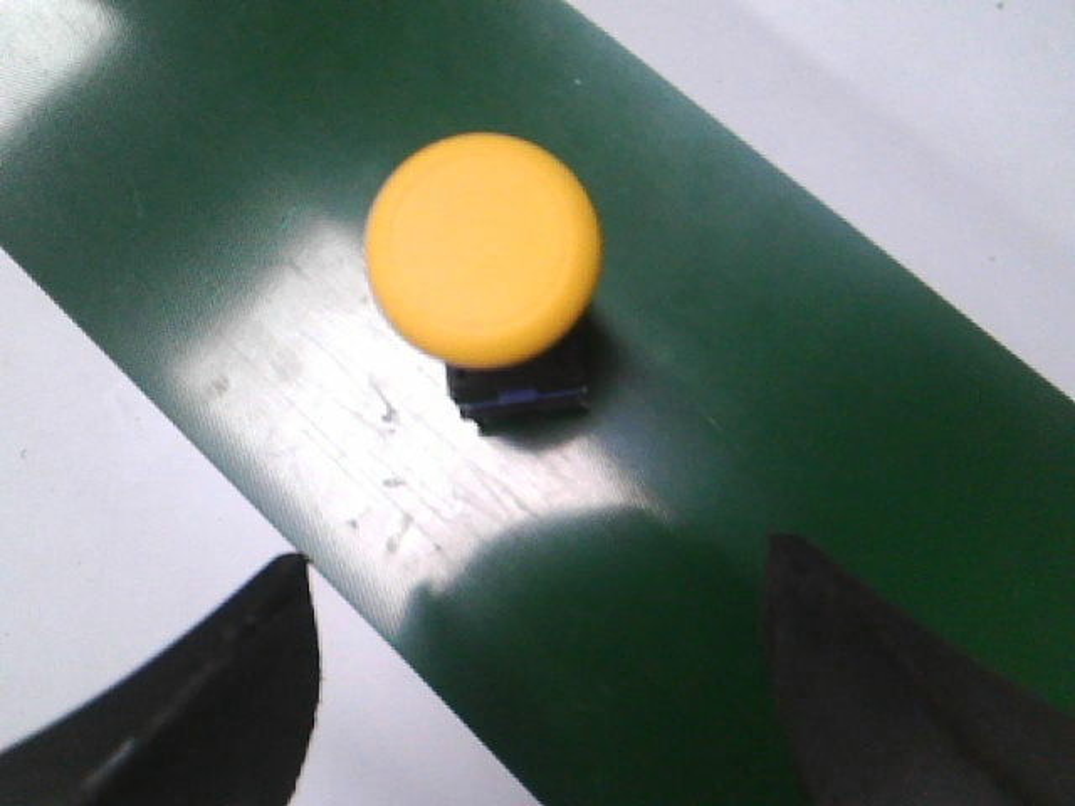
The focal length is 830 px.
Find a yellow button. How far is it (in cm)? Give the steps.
Pixel: (482, 234)
Endpoints: (483, 133), (483, 368)
Apparent size = 368 - 133 = 235 px
Actual size ≈ 3.7 cm
Distance from the camera = focal length × actual size / apparent size = 830 × 3.7 / 235 = 13.1 cm
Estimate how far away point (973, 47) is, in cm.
28.7
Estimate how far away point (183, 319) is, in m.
0.21
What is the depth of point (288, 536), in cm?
19.6
